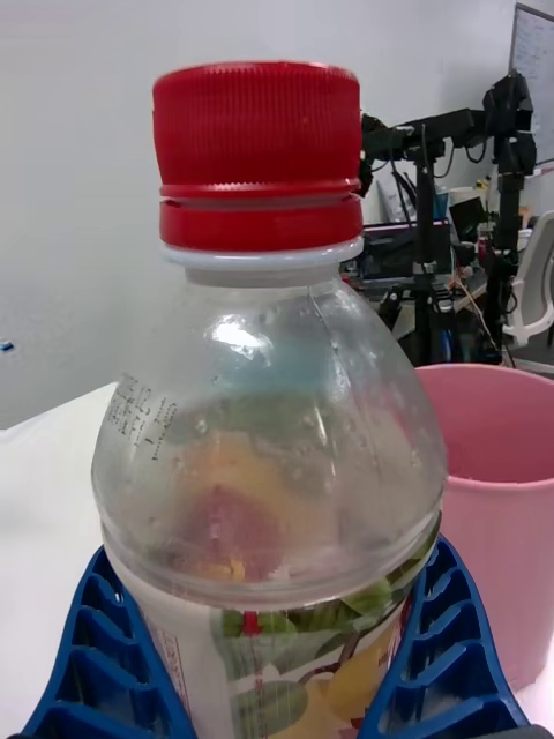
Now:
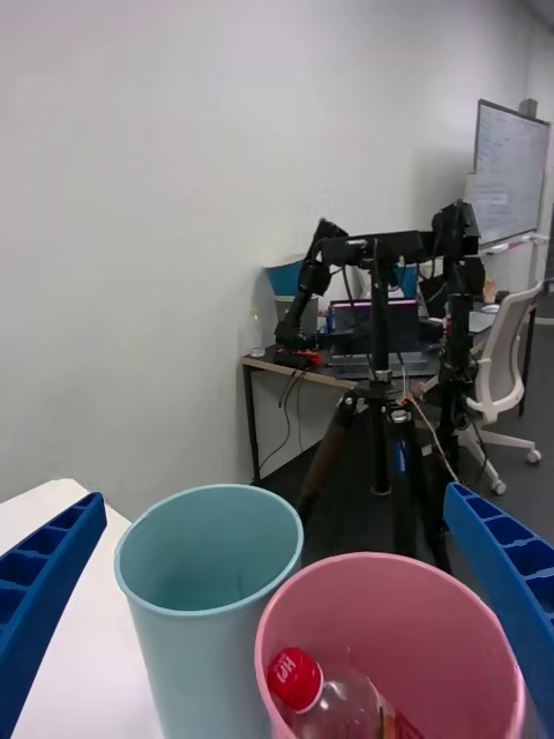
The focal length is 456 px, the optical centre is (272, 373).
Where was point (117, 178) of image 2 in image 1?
[145, 98]
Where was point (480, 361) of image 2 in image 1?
[515, 282]
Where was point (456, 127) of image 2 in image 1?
[488, 41]
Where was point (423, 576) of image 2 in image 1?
[500, 378]
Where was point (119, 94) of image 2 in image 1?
[143, 5]
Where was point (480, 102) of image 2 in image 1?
[517, 6]
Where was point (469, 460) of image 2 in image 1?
hidden
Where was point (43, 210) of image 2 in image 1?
[76, 132]
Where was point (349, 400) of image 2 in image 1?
[393, 295]
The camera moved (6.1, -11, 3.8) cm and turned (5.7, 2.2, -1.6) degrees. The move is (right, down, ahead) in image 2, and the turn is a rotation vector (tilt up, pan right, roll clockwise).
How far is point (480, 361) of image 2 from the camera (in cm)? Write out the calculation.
In image 1: (515, 282)
Lens distortion: small
Without the rotation = (515, 282) rotated by (-5.7, -2.2, 1.6) degrees = (492, 336)
Shift in y = 336 - 361 = -25 px
Pixels from centre = 336 - 373 = -37 px
Depth = (focal length * move down - pixels from centre * move ahead) / shift = (456 * (-11) - (-37) * 3.8) / (-25) = (-5016 - (-140.6)) / (-25) = -4875.4 / (-25) = 195.0 cm
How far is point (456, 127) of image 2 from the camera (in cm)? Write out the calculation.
In image 1: (488, 41)
Lens distortion: too large to triangulate
Estimated depth ≈ 315.8 cm
